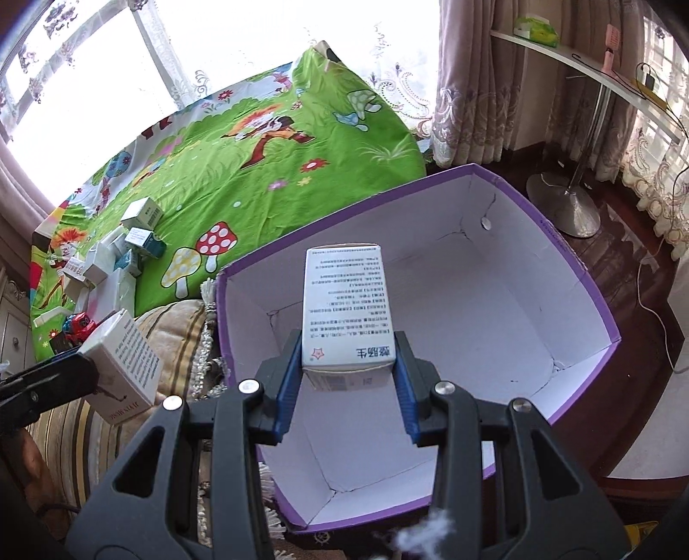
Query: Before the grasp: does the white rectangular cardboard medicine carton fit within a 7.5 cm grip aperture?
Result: Yes.
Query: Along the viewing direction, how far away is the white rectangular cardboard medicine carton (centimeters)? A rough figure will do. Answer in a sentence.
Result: Relative to the camera, the white rectangular cardboard medicine carton sits at a depth of 12 cm.
